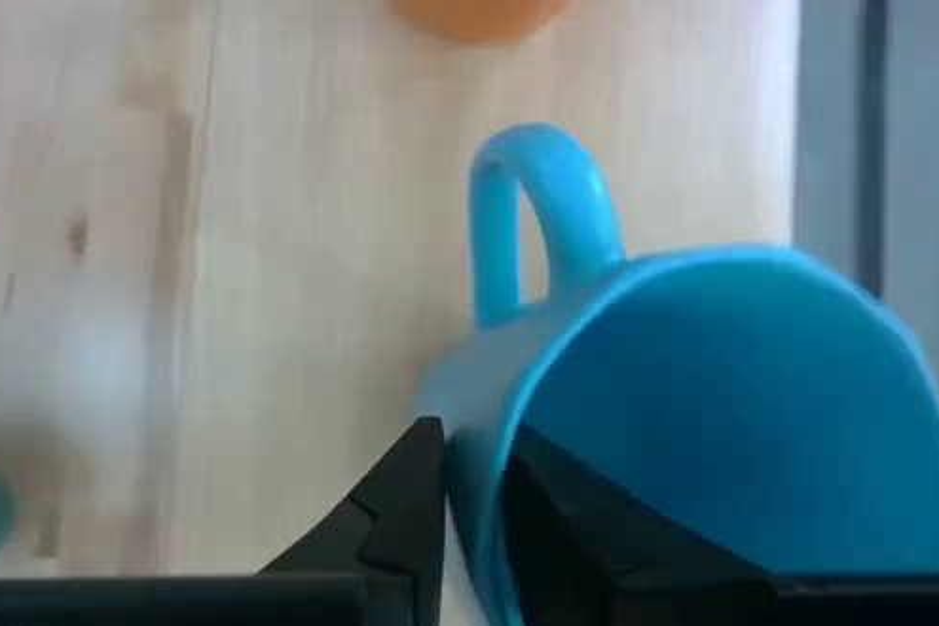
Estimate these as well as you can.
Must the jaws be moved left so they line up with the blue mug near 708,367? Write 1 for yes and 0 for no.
0

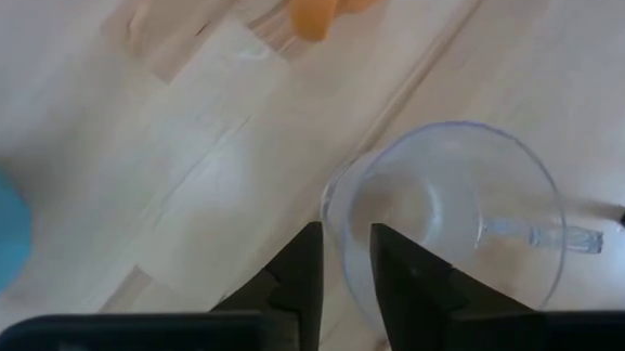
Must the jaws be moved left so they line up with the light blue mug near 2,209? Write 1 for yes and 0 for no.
1

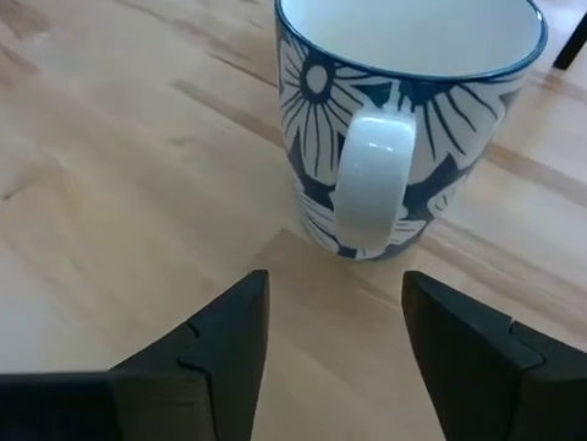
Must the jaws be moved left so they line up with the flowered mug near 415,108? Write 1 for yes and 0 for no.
0

